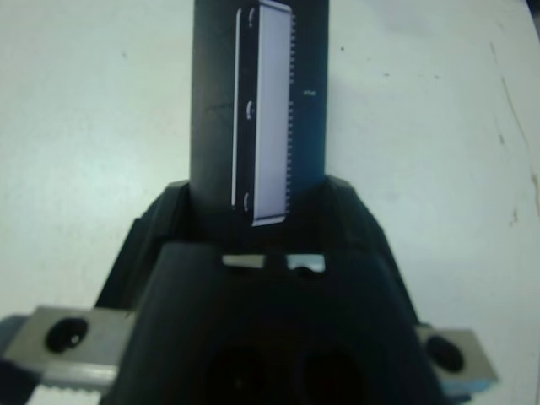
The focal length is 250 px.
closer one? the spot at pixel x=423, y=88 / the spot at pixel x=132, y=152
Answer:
the spot at pixel x=132, y=152
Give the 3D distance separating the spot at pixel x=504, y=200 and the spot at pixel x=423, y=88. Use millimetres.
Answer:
87 millimetres
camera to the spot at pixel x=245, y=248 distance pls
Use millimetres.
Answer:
94 millimetres
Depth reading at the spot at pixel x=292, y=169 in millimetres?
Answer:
99 millimetres
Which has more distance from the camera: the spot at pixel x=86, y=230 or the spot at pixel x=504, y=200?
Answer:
the spot at pixel x=504, y=200
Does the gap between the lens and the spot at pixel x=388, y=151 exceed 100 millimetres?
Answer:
yes
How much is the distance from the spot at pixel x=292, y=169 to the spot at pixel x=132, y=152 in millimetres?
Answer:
92 millimetres
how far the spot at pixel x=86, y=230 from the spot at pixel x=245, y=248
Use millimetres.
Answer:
90 millimetres
